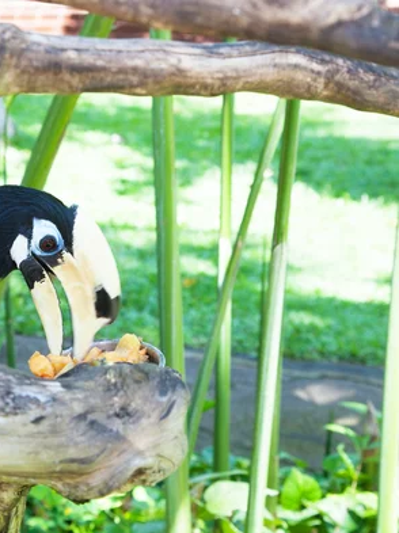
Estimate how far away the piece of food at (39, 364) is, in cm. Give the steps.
Opposite edges: (38, 350), (38, 377)
Actual span ≈ 2.1 cm
Span in pixels = 377 - 350 = 27 px
Focal length ≈ 2280 px
Depth = focal length × actual span / span in pixels = 2280 × 2.1 / 27 = 177.3 cm
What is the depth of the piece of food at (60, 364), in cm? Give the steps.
Opposite edges: (50, 363), (75, 363)
Actual span ≈ 2.0 cm
Span in pixels = 75 - 50 = 25 px
Depth = focal length × actual span / span in pixels = 2280 × 2.0 / 25 = 182.4 cm
